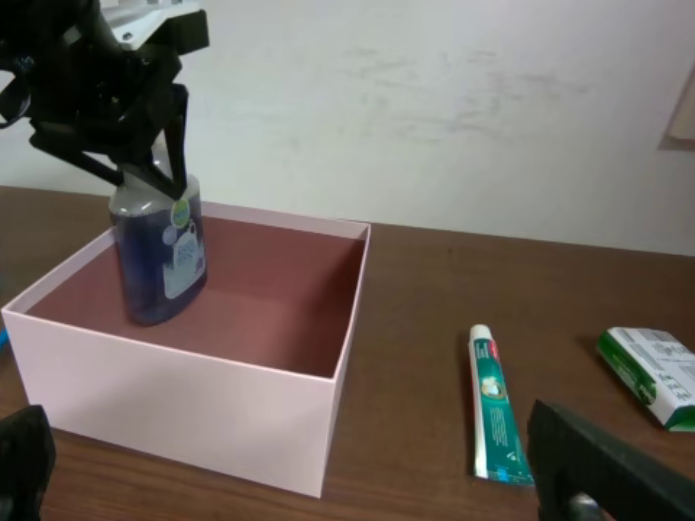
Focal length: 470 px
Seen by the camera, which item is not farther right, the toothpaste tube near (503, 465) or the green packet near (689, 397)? the toothpaste tube
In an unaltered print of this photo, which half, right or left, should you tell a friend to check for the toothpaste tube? right
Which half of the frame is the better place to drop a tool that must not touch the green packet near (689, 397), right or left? left
